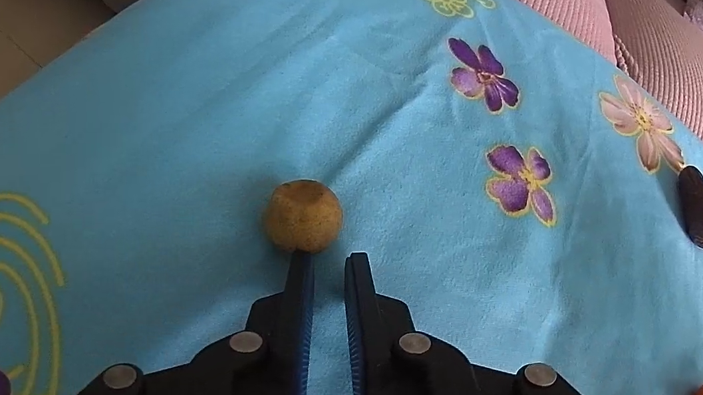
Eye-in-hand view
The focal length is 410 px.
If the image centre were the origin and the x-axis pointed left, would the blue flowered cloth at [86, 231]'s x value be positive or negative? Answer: positive
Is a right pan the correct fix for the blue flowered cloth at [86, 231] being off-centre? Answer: no
